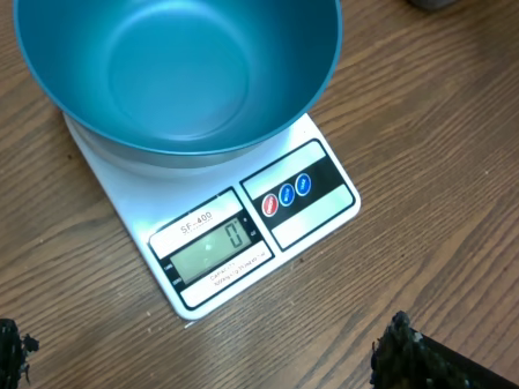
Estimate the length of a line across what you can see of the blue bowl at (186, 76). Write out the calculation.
Real span ~ 14.2 cm
Edges: (35, 77), (330, 77)
Span in pixels = 330 - 35 = 295 px
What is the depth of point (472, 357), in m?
0.26
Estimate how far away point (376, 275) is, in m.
0.27
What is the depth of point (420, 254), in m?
0.28
